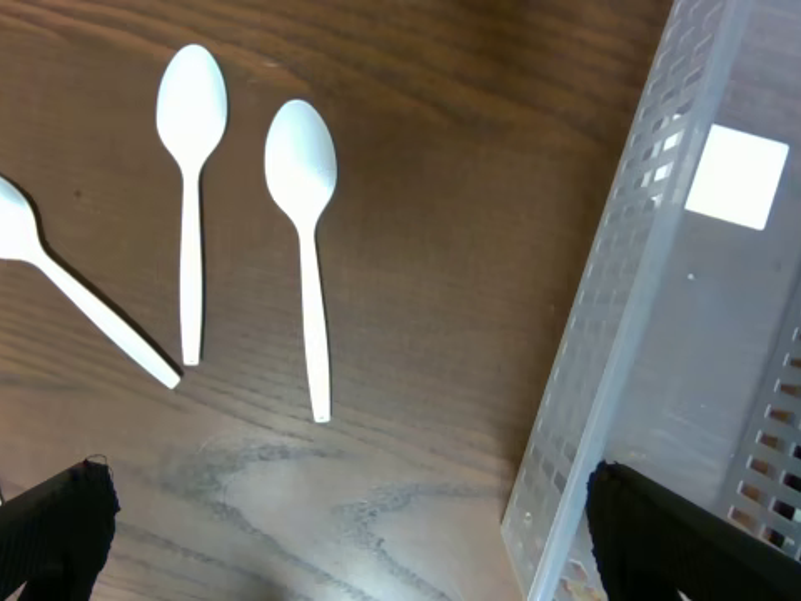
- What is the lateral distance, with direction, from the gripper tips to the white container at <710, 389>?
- Estimate: 190 mm right.
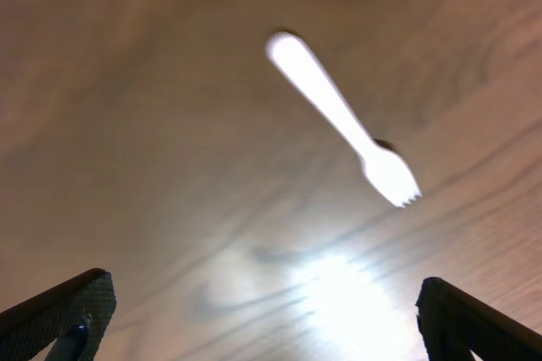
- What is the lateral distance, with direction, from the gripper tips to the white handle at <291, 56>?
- Estimate: 19 mm right.
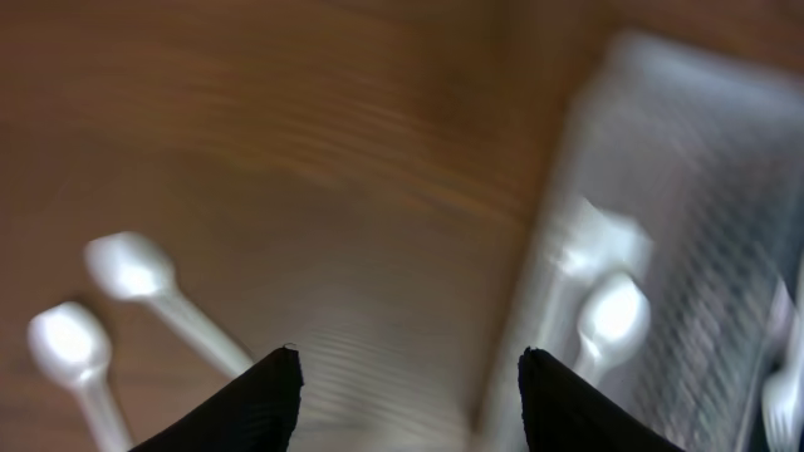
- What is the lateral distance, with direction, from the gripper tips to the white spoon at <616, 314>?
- Estimate: 171 mm right.
